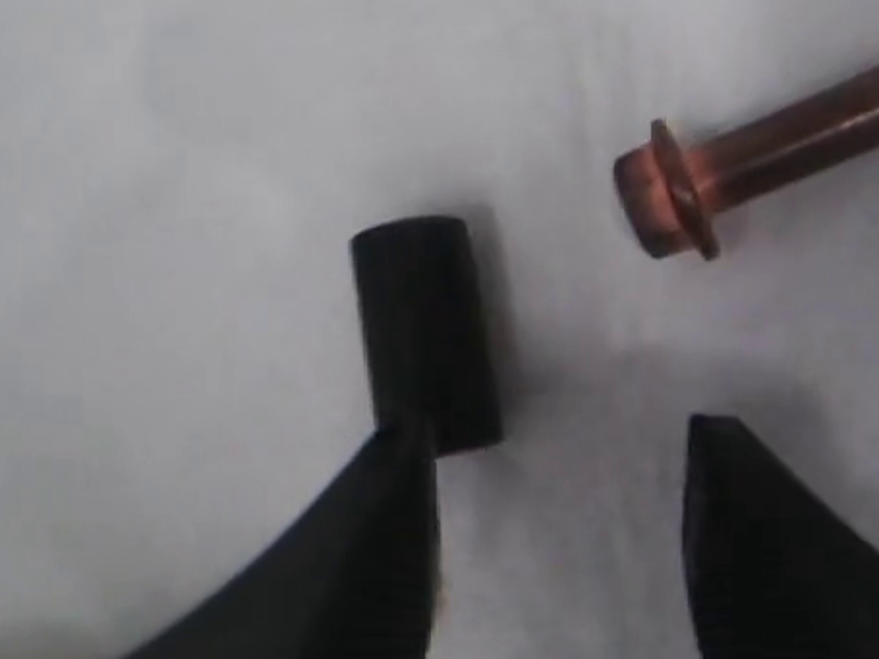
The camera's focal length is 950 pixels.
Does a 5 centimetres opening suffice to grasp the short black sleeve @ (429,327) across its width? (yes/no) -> Yes.
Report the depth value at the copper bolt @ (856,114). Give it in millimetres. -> 132 millimetres.
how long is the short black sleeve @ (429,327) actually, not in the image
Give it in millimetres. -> 36 millimetres.
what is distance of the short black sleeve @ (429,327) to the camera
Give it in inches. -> 5.6 inches.
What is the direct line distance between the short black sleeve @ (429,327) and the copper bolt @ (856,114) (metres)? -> 0.069 metres.
